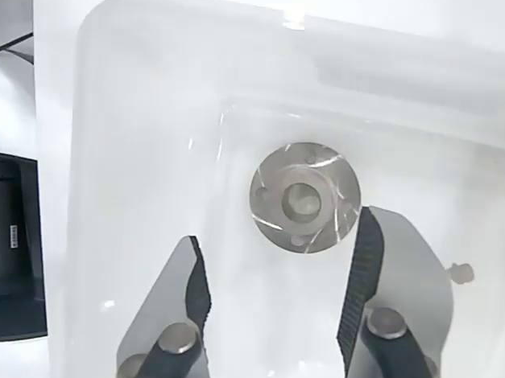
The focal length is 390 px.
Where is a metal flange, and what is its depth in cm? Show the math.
Location: (306, 198)
Edges: (250, 197), (360, 197)
Span in the image = 360 - 250 = 110 px
True span: about 5.7 cm
Depth = focal length * true span / span in the image = 390 * 5.7 / 110 = 20.2 cm
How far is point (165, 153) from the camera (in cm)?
21.3
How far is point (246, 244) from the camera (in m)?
0.219
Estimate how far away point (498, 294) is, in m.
0.203
